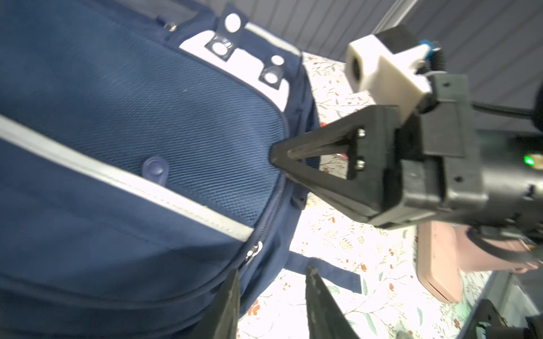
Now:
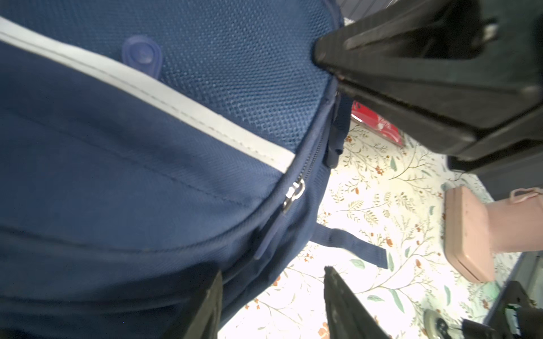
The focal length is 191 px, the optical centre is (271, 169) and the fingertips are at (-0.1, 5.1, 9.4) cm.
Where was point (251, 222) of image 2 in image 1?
[221, 277]
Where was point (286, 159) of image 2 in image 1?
[247, 233]
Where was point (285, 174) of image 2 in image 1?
[246, 242]
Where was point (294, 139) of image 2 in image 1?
[253, 218]
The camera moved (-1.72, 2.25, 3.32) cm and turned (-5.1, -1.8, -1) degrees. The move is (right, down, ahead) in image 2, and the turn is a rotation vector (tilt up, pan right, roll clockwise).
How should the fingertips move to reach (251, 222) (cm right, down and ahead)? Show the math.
Match in image 1: (221, 277)
Lens distortion: small, but non-square pixels can throw off triangulation
Depth by eye ≈ 8.3 cm
Right of the camera = (x - centre x) * depth / focal length = (251 - 271) * 8.3 / 191 = -0.9 cm
Down from the camera = (y - centre y) * depth / focal length = (222 - 169) * 8.3 / 191 = 2.3 cm
Offset = (right, down, depth) - fingertips = (-0.9, 2.3, 8.3) - (-0.1, 5.1, 9.4) = (-0.8, -2.8, -1.1) cm
Between the fingers? no
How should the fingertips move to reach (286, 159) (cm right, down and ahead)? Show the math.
Match in image 1: (247, 233)
Lens distortion: small, but non-square pixels can throw off triangulation
Depth by eye ≈ 8.6 cm
Right of the camera = (x - centre x) * depth / focal length = (286 - 271) * 8.6 / 191 = 0.7 cm
Down from the camera = (y - centre y) * depth / focal length = (159 - 169) * 8.6 / 191 = -0.5 cm
Offset = (right, down, depth) - fingertips = (0.7, -0.5, 8.6) - (-0.1, 5.1, 9.4) = (0.8, -5.6, -0.8) cm
Between the fingers? no
